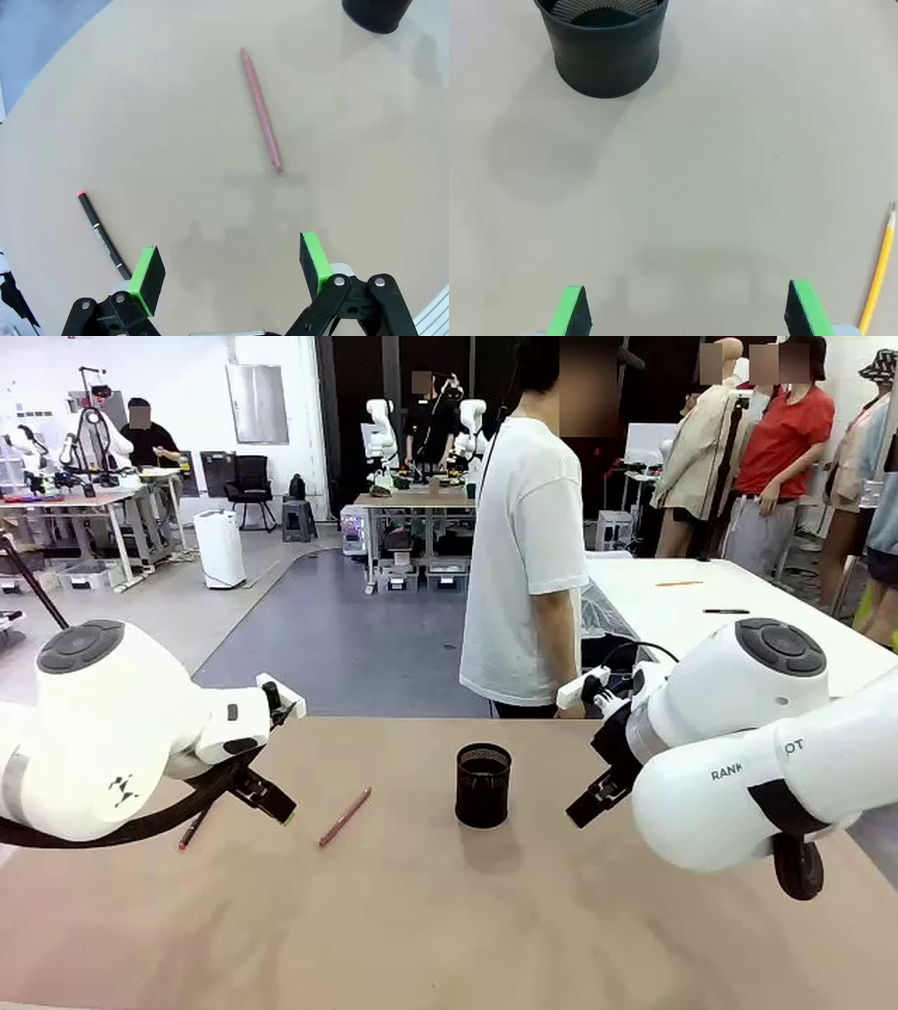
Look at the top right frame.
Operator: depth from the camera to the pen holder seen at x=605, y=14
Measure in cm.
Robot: Approximately 28.7 centimeters.
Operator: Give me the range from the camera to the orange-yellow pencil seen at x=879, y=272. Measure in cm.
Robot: Depth: 27.6 centimeters.
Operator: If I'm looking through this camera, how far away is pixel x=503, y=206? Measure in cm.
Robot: Roughly 25.3 centimeters.
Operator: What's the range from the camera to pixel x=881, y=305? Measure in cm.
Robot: Approximately 27.5 centimeters.
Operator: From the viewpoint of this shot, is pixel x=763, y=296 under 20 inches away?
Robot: yep
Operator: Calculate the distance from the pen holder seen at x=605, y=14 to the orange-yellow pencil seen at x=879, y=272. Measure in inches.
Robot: About 12.4 inches, straight-line.
